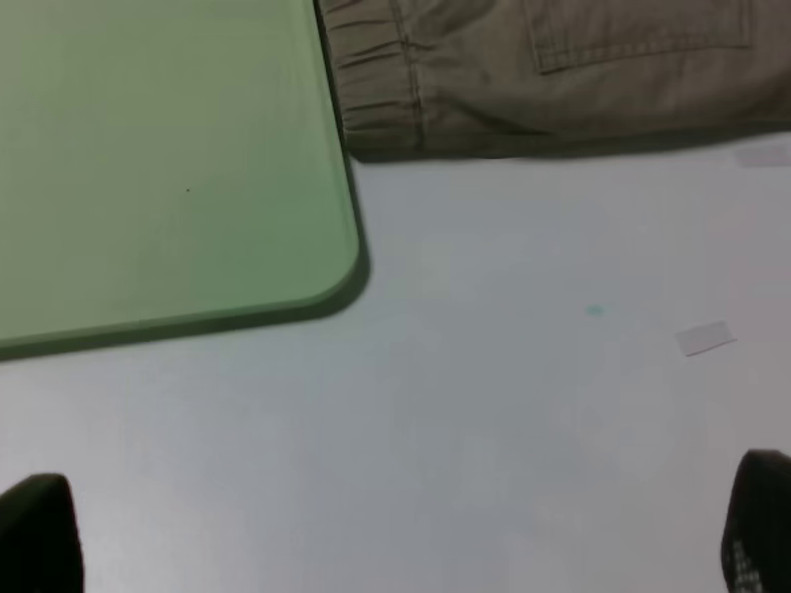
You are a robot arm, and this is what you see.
Looking at the gripper, is the khaki jeans at (438,76) off to its left or its right?
Answer:
right
How far forward must the end effector still travel before its fingertips come level with the khaki jeans at (438,76), in m?
Answer:
0.367 meters
